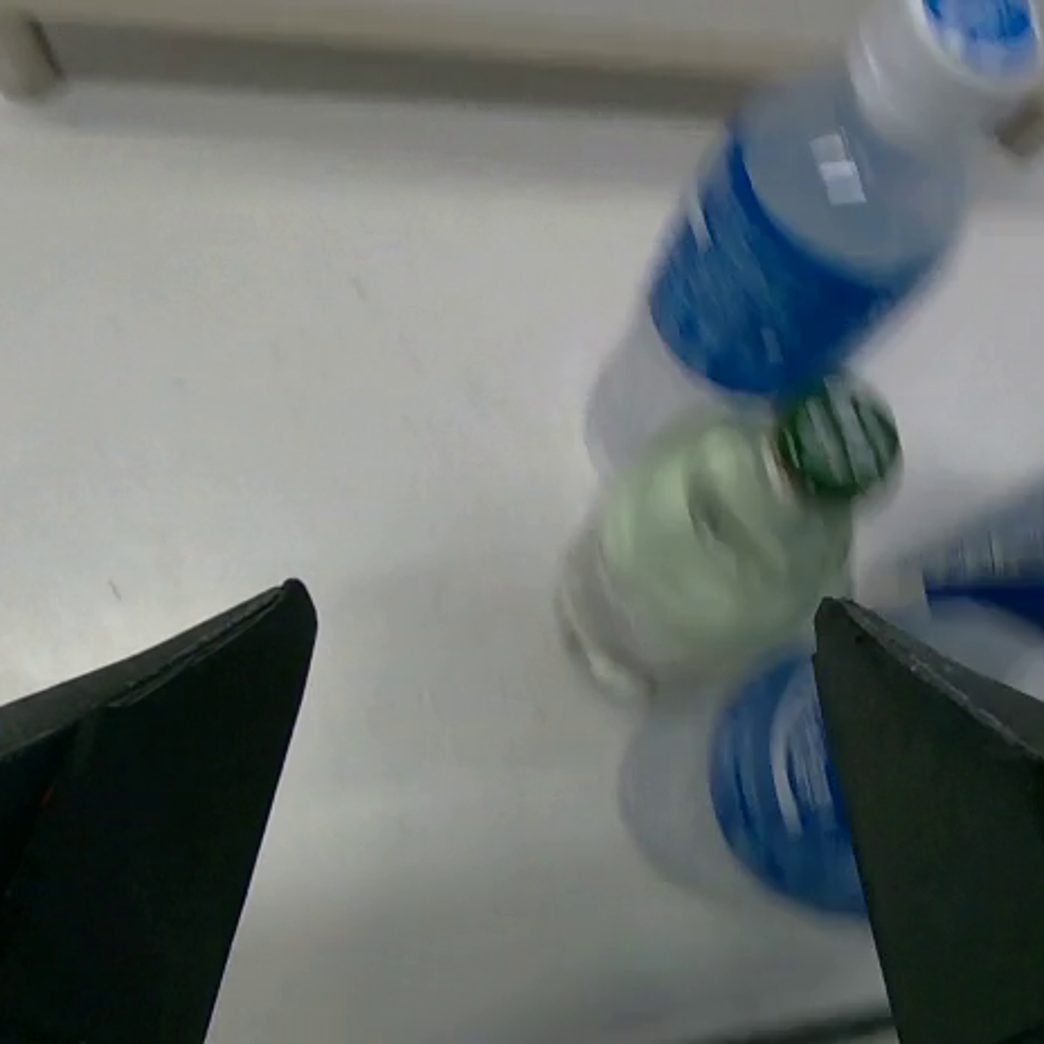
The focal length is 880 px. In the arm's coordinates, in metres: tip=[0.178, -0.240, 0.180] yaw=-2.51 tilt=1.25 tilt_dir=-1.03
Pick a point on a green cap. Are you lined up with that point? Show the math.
Green cap: pixel (835, 442)
Going straight down, the gripper lands at: (445, 726)
Offset right in the image ≈ 0.053 m
Offset up in the image ≈ 0.038 m
Image right, in the arm's axes = (cos(yaw), sin(yaw)) = (cos(-2.51), sin(-2.51)) = (-0.807, -0.590)
Image up, in the arm's axes = (-sin(yaw), cos(yaw)) = (0.590, -0.807)
Move = offset right × image right + offset up × image up = 0.053 × (-0.807, -0.590) + 0.038 × (0.590, -0.807) = (-0.020, -0.062) m
New position = tip + move = (0.178, -0.240) + (-0.020, -0.062) = (0.158, -0.302) m
Distance to move = √((-0.020)² + (-0.062)²) = 0.065 m
Lined up (within 0.02 m)? 0.065 ≥ 0.02, so no
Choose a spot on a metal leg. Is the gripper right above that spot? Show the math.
Metal leg: pixel (10, 43)
Going straight down, the gripper lands at: (445, 726)
Offset right in the image ≈ -0.178 m
Offset up in the image ≈ 0.232 m
Image right, in the arm's axes = (cos(yaw), sin(yaw)) = (cos(-2.51), sin(-2.51)) = (-0.807, -0.590)
Image up, in the arm's axes = (-sin(yaw), cos(yaw)) = (0.590, -0.807)
Move = offset right × image right + offset up × image up = -0.178 × (-0.807, -0.590) + 0.232 × (0.590, -0.807) = (0.281, -0.082) m
New position = tip + move = (0.178, -0.240) + (0.281, -0.082) = (0.459, -0.322) m
Distance to move = √(0.281² + (-0.082)²) = 0.293 m
Lined up (within 0.02 m)? 0.293 ≥ 0.02, so no
